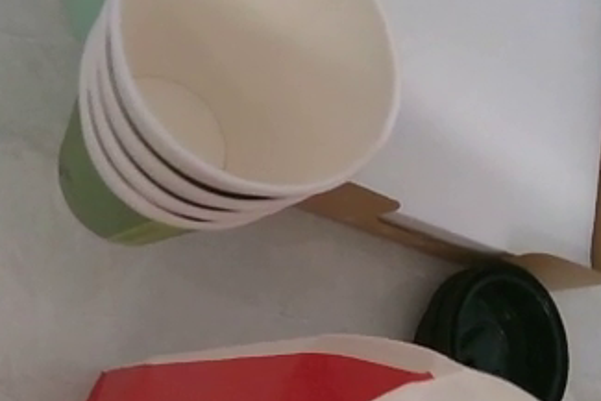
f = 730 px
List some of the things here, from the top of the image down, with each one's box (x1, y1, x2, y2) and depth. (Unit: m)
- white paper cup: [85, 20, 298, 216]; 0.203 m
- green plastic container: [57, 109, 185, 246]; 0.280 m

